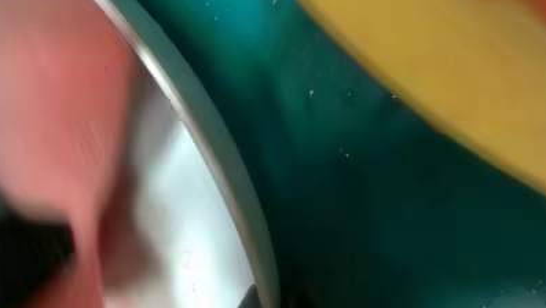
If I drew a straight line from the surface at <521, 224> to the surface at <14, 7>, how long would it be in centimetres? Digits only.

11.5

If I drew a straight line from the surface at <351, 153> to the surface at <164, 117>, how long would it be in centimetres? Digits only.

4.0

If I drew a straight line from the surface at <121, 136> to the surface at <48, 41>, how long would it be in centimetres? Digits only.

2.7

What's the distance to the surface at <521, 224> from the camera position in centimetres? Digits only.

7.5

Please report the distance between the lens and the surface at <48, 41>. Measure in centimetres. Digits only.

10.2

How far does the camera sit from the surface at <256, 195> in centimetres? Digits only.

9.4

